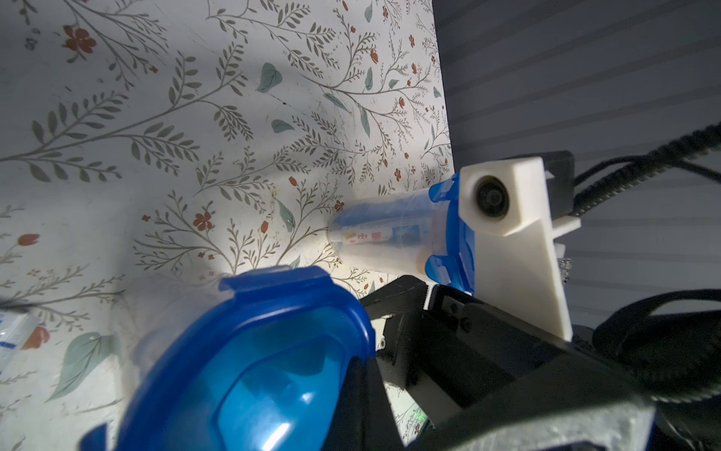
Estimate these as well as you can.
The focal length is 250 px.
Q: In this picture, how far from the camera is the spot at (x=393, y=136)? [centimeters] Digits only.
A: 36.9
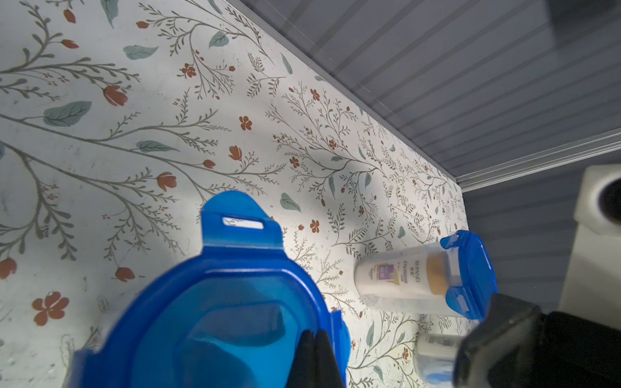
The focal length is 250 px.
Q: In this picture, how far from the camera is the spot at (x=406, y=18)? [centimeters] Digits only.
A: 36.8
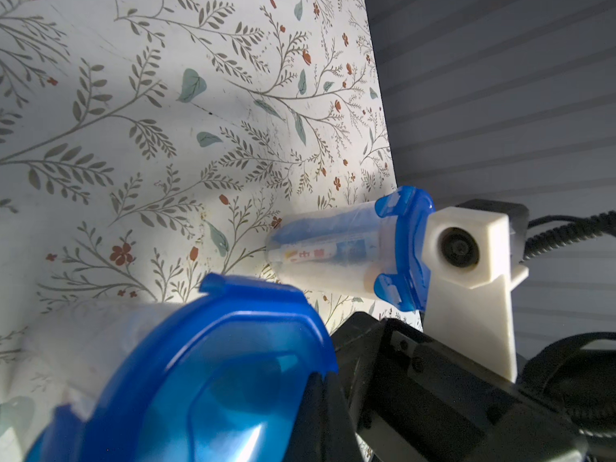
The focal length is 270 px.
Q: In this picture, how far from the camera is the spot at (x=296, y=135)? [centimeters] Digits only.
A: 31.6
